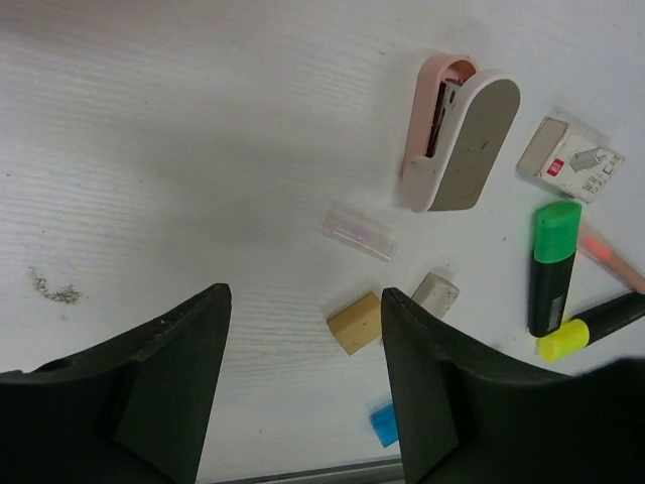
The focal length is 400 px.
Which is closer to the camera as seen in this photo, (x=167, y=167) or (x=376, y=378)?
(x=167, y=167)

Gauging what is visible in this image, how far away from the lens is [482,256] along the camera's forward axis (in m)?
0.236

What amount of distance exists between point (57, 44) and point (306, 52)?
0.280ft

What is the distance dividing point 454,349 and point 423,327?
1.5 centimetres

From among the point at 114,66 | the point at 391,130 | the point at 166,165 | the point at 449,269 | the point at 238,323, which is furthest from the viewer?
the point at 449,269

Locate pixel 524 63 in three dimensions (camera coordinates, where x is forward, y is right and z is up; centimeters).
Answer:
(18.5, 9.8, 8.8)

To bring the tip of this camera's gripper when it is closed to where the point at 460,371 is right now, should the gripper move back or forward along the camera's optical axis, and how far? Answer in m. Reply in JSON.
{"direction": "back", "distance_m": 0.080}

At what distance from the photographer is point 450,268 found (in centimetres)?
23.3

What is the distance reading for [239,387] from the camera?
22.5cm

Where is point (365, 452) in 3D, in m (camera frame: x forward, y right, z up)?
(0.295, 0.035, -0.154)

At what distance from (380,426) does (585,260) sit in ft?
0.597

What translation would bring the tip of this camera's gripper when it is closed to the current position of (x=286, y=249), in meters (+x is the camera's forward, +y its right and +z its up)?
(0.042, -0.010, 0.016)

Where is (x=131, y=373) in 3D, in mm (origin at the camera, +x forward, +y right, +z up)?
(72, -34, -23)

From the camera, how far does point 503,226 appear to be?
0.231 meters

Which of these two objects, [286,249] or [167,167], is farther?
[286,249]

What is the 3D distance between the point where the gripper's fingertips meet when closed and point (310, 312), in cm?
6.7

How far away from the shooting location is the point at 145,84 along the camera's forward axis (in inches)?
5.54

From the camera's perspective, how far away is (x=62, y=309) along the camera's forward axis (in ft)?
0.558

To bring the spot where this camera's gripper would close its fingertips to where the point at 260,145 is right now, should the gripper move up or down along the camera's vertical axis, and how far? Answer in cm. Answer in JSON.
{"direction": "up", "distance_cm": 6.0}

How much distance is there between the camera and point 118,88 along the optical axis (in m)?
0.138

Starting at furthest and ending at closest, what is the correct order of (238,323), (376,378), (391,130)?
(376,378)
(238,323)
(391,130)

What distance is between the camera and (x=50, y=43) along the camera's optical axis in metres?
0.127

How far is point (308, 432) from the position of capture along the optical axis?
0.263 metres

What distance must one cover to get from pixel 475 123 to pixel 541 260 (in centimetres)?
13.2

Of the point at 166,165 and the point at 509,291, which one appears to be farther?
the point at 509,291

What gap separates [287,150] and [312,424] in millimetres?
183

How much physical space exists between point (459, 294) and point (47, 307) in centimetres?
21.9
